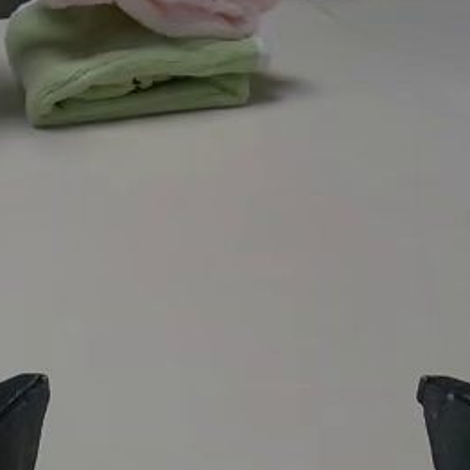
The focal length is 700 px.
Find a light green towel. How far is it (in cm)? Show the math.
Pixel: (85, 61)
Endpoints: (11, 63), (259, 63)
Size in pixels = 259 − 11 = 248 px
Actual size ≈ 17.9 cm
Depth = focal length × actual size ÷ size in pixels = 700 × 17.9 ÷ 248 = 50.5 cm
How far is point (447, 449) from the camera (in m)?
0.112
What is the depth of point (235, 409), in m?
0.265
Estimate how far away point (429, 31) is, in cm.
67.2
